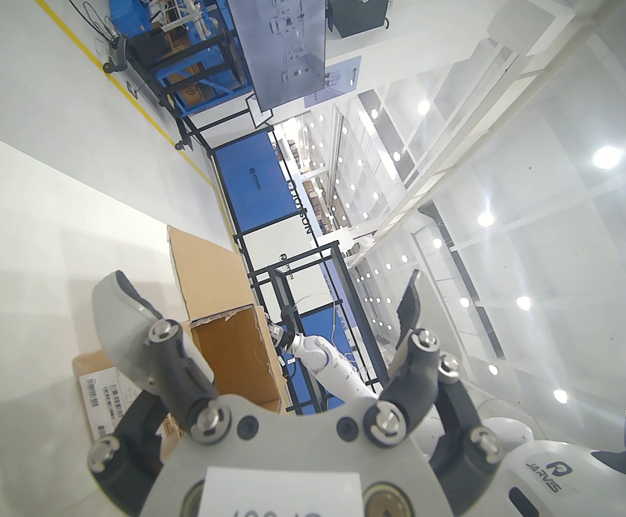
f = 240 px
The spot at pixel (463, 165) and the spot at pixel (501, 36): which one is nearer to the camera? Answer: spot at pixel (501, 36)
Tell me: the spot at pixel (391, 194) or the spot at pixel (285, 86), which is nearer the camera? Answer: spot at pixel (285, 86)
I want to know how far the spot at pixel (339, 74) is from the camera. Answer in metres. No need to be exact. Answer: 3.3
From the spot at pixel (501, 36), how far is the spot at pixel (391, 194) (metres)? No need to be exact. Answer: 3.0
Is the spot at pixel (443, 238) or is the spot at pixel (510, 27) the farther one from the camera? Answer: spot at pixel (443, 238)
